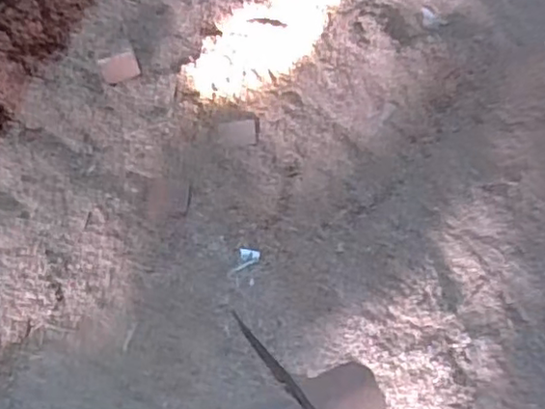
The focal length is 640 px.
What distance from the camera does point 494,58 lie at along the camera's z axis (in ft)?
2.29

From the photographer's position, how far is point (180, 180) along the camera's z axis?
0.63m

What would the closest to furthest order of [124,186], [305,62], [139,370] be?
1. [139,370]
2. [124,186]
3. [305,62]

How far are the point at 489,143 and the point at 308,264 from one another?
23.0 cm

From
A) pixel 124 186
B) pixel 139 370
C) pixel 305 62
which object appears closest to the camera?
pixel 139 370

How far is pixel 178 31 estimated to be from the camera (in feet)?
2.33

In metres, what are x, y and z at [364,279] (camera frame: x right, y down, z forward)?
(0.084, 0.069, 0.594)

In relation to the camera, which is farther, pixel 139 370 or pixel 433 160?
pixel 433 160

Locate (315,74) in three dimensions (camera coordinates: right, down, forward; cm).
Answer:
(4.6, -13.9, 69.0)

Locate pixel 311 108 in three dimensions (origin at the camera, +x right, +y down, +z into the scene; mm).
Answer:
(40, -100, 669)

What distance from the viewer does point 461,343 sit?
1.916 ft

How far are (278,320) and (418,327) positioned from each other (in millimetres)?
126

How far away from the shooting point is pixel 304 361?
1.886 ft

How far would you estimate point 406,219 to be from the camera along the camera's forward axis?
62.7cm

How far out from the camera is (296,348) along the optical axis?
0.58 metres

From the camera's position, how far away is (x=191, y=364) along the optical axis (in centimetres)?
57.2

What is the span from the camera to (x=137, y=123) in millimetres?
655

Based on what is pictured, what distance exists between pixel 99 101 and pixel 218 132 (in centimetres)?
12.6

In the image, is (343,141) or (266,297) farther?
(343,141)

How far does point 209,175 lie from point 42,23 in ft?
0.81

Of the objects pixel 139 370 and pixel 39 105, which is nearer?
pixel 139 370

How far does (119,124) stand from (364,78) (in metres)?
0.26

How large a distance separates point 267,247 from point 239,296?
2.12 inches
